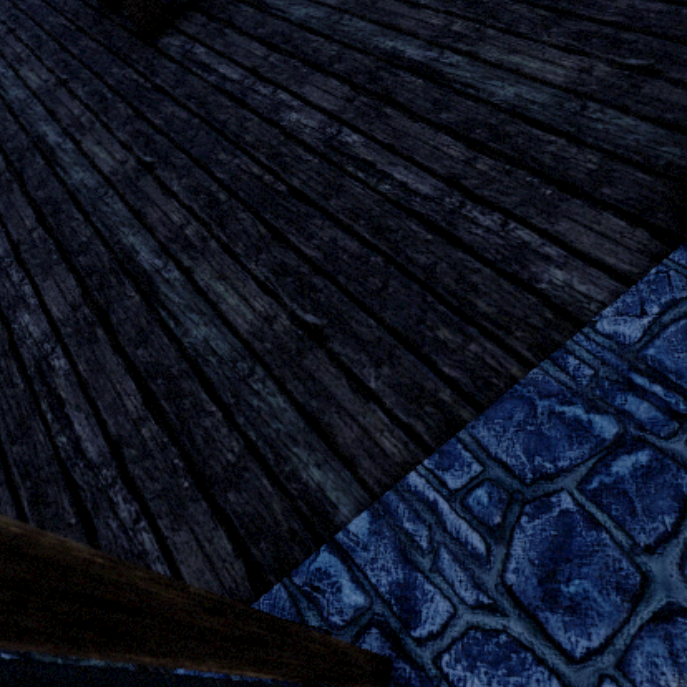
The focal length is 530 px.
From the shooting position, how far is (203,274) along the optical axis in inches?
111

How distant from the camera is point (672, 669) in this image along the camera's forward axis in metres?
1.36

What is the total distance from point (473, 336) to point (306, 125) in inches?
73.5

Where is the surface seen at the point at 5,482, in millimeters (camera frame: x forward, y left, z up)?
(2385, 1599, -660)

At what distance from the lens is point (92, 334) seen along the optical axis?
9.17 feet

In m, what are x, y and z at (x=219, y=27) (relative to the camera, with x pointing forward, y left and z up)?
(4.41, 0.99, 2.45)

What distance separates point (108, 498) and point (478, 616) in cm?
155

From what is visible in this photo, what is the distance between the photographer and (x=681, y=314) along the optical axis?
1.94 meters

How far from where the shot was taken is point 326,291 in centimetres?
249

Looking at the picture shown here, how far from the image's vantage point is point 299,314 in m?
2.46

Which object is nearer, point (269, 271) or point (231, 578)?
point (231, 578)

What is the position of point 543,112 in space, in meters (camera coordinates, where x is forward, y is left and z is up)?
(2.76, -0.96, 1.10)

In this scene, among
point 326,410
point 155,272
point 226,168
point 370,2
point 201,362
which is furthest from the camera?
point 370,2

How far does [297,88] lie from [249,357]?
6.69 feet

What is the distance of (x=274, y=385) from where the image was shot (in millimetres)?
2265

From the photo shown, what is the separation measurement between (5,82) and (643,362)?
5964 millimetres

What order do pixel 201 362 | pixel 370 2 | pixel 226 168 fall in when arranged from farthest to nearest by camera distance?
pixel 370 2
pixel 226 168
pixel 201 362

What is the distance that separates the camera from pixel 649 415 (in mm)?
1760

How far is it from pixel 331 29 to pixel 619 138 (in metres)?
2.24

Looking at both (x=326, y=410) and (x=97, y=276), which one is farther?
(x=97, y=276)

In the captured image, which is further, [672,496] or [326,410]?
[326,410]

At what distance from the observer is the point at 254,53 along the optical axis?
3991 millimetres

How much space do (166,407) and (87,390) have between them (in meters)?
0.53
